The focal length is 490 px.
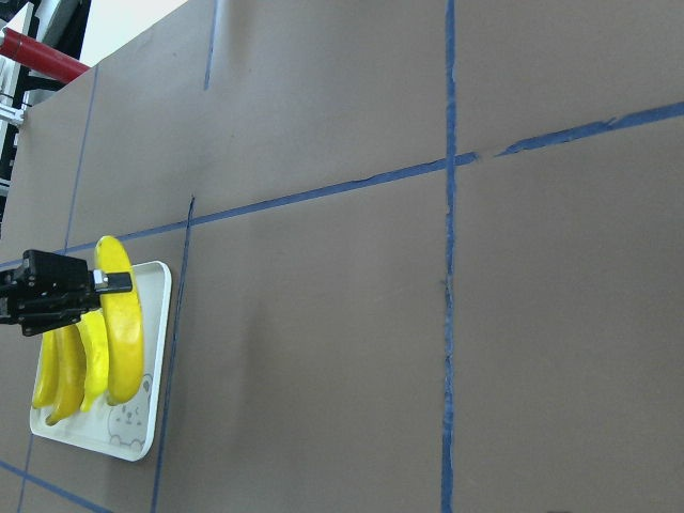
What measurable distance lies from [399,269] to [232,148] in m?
0.329

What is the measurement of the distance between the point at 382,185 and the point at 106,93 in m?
0.737

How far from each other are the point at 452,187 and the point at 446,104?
84mm

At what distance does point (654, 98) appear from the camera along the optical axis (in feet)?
1.156

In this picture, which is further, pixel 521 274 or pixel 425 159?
pixel 425 159

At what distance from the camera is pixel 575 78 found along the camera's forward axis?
39.1 cm

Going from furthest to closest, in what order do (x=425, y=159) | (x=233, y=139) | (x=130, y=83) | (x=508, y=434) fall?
(x=130, y=83)
(x=233, y=139)
(x=425, y=159)
(x=508, y=434)

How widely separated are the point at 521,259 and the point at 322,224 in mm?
219

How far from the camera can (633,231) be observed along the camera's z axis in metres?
0.344

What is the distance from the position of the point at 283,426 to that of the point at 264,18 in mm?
532

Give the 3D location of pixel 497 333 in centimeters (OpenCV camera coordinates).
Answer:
(12.1, 6.2, 38.9)

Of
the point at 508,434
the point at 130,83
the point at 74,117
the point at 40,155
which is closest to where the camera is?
the point at 508,434

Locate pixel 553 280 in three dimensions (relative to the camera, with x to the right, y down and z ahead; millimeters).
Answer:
(158, 19, 371)

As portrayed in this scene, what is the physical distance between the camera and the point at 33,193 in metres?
1.110

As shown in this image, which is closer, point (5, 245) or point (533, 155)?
point (533, 155)

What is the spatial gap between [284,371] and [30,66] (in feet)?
3.526

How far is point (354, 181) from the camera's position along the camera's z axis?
1.695ft

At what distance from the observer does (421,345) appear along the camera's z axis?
42.9 cm

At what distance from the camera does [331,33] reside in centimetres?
58.5

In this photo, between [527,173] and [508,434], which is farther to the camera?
[527,173]

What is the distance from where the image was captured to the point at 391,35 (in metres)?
0.524

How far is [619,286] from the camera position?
1.125 ft

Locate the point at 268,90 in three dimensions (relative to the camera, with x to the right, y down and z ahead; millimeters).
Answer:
(-96, -213, 639)
